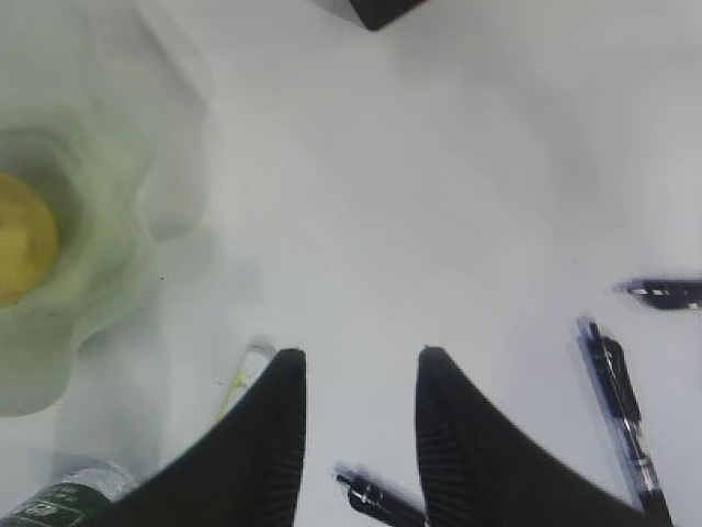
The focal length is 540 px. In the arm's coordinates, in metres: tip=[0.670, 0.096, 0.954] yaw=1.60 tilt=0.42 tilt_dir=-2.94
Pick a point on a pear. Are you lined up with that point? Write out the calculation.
Pear: at (22, 237)
Where the gripper would land: (382, 318)
Gap right in the image ~ -0.176 m
Gap up in the image ~ 0.042 m
Image right, in the arm's axes = (cos(yaw), sin(yaw)) = (cos(1.60), sin(1.60)) = (-0.029, 1.000)
Image up, in the arm's axes = (-sin(yaw), cos(yaw)) = (-1.000, -0.029)
Move = gap right * image right + gap up * image up = -0.176 * (-0.029, 1.000) + 0.042 * (-1.000, -0.029) = (-0.037, -0.177) m
New position = tip + move = (0.670, 0.096) + (-0.037, -0.177) = (0.633, -0.081) m
Distance to move = sqrt((-0.037)**2 + (-0.177)**2) = 0.181 m
Lined up (within 0.02 m)? 0.181 >= 0.02, so no
